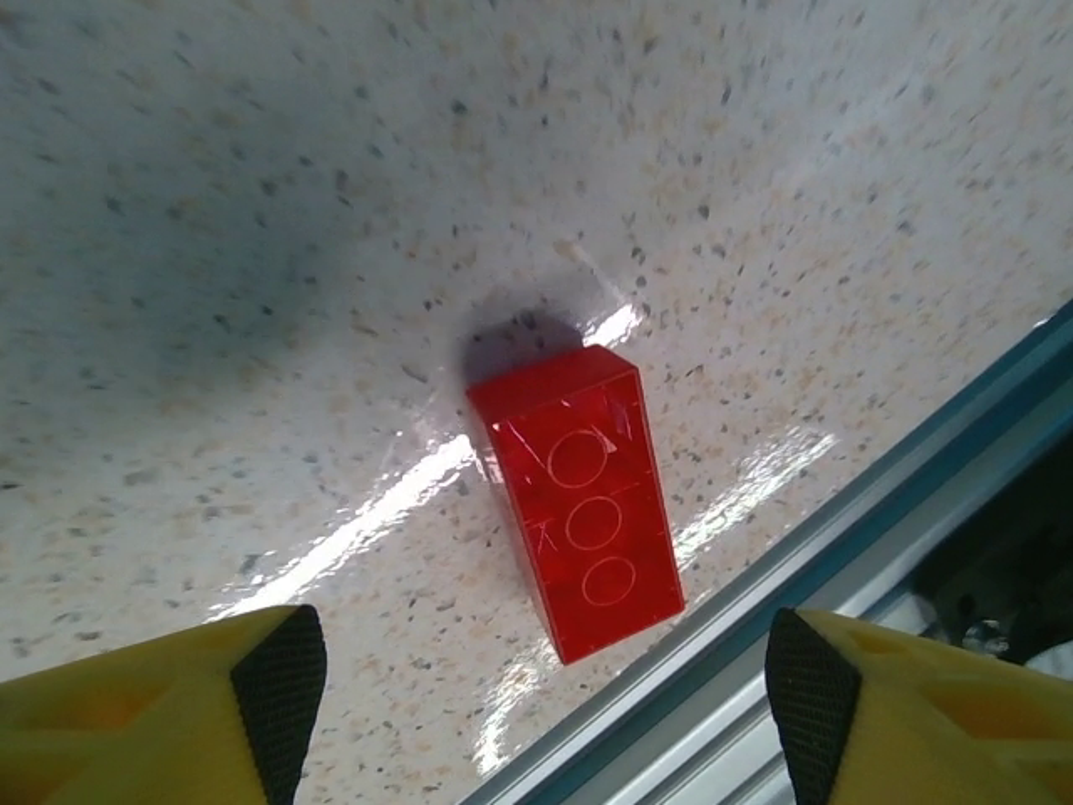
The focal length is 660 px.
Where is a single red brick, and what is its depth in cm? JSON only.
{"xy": [579, 503], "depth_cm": 13.4}
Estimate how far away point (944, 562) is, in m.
0.211
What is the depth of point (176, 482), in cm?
12.8
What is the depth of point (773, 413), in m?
0.172
